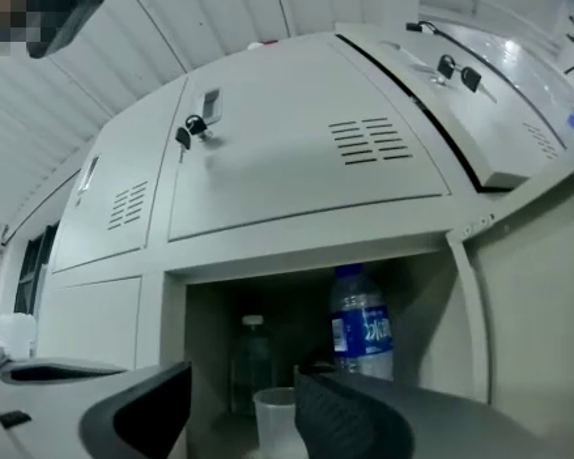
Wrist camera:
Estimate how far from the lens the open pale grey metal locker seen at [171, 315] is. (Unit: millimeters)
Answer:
~145 mm
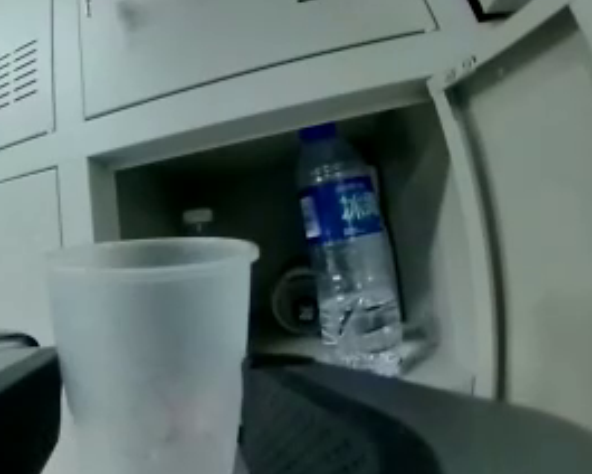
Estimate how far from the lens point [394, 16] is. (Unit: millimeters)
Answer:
~209 mm
